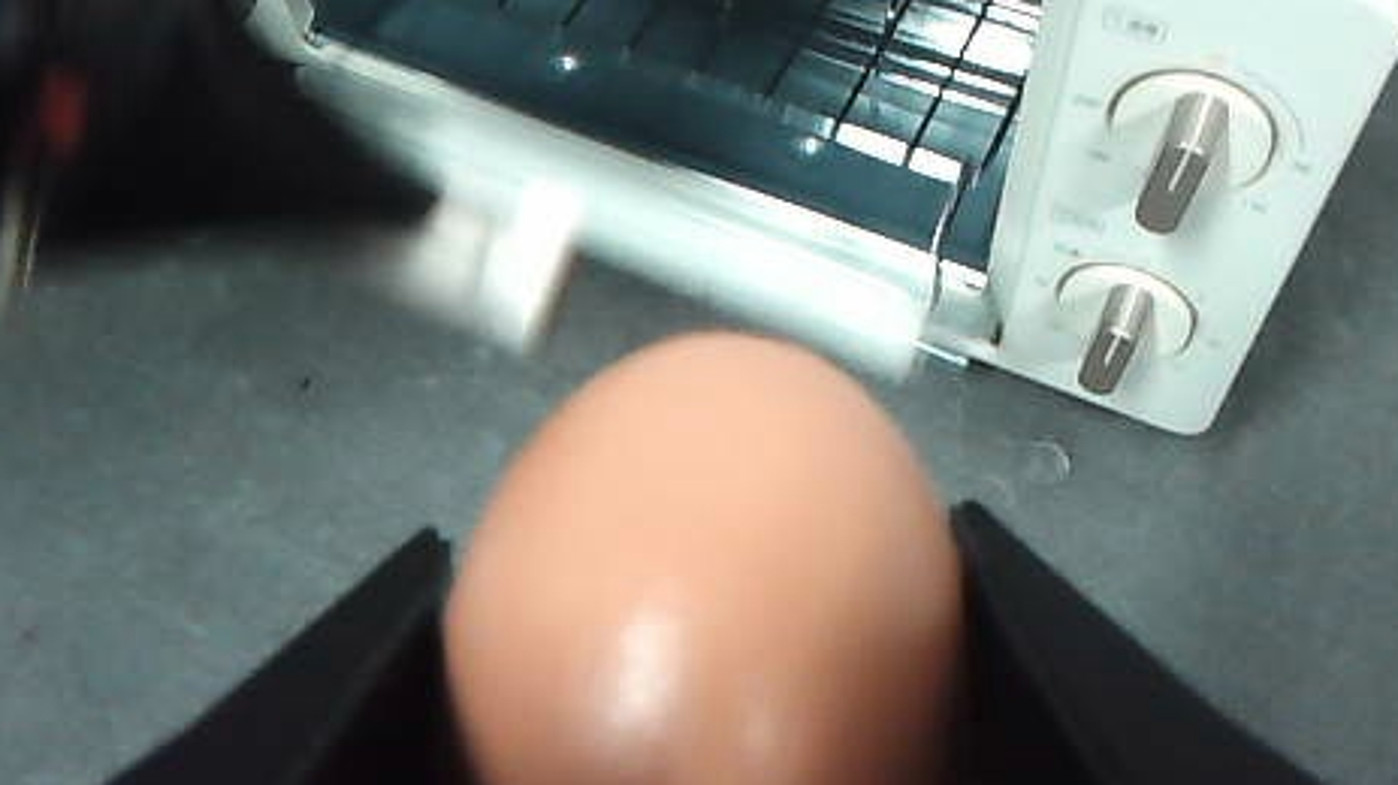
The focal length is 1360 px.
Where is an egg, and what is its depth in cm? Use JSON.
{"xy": [705, 608], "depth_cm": 9.2}
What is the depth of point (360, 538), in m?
0.42
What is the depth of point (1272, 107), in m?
0.30
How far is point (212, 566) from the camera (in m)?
0.42
